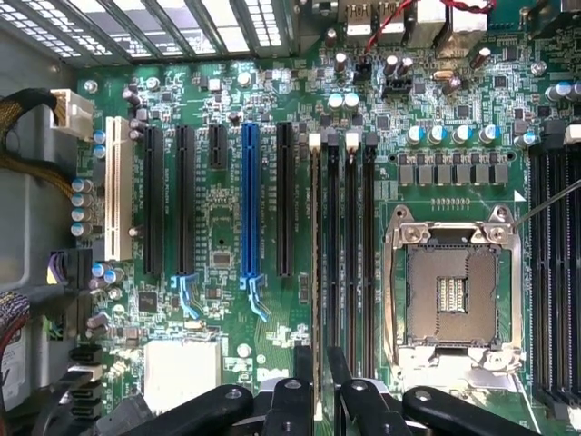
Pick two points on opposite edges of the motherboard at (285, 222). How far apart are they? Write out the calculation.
Real span ≈ 28.3 cm
Edges: (76, 222), (554, 222)
Span in the image = 554 − 76 = 478 px
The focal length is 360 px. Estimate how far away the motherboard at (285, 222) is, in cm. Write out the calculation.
Distance = focal length × real span ÷ span in the image = 360 × 28.3 ÷ 478 = 21.3 cm
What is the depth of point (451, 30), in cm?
18.2
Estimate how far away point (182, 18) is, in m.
0.181
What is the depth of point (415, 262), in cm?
20.7
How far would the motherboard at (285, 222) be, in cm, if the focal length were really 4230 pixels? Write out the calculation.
Distance = focal length × real span ÷ span in the image = 4230 × 28.3 ÷ 478 = 250.4 cm
